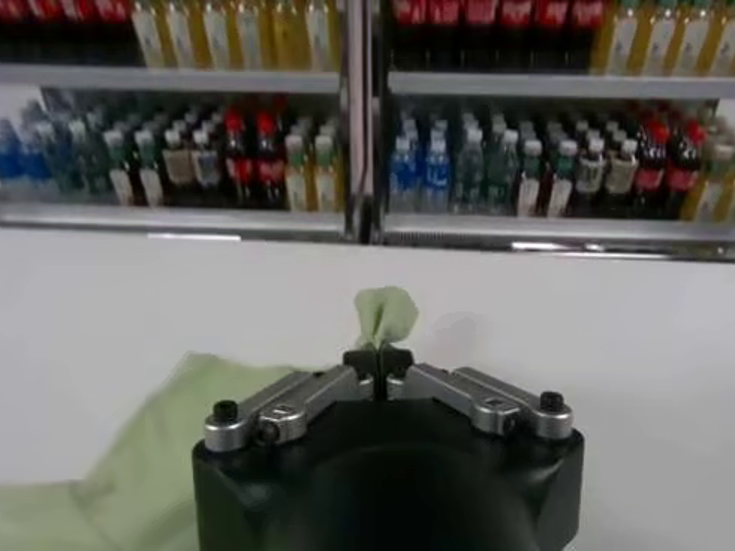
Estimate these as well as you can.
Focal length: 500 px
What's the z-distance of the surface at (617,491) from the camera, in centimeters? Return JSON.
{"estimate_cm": 21.1}
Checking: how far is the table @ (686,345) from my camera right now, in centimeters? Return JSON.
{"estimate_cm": 28.4}
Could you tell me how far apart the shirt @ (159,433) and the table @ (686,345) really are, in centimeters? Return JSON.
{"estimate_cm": 29.4}
